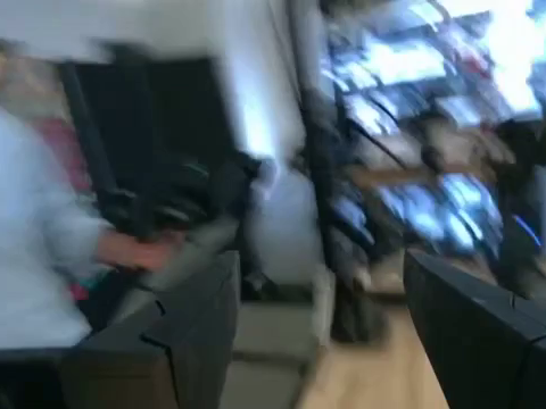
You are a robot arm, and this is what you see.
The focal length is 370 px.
When you look at this picture and think about how far things are from the camera, which would you say is nearer, the spot at [407, 344] or the spot at [444, 294]?
Answer:
spot at [444, 294]
Do you think the spot at [102, 91] or the spot at [143, 28] is closer to the camera?
Answer:
spot at [102, 91]
Could you check which is nearer to the camera, the spot at [257, 322] or the spot at [327, 367]?
Answer:
spot at [327, 367]
